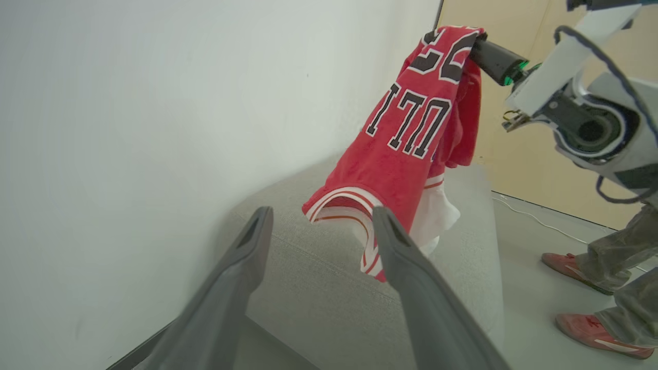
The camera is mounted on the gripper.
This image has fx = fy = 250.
Give an estimate of the distance between point (404, 191) and point (514, 329). Answer in cm.
Answer:
Roughly 83.6 cm in a straight line.
How far apart, point to point, are point (139, 153) and point (514, 188), in cm?
Answer:
Close to 201.8 cm.
Which is nearer in depth, point (514, 329) or point (514, 188)?
Answer:
Point (514, 329) sits closer.
Now determine: point (531, 43) or point (220, 138), which is farther from the camera?
Answer:
Point (531, 43), I'd say.
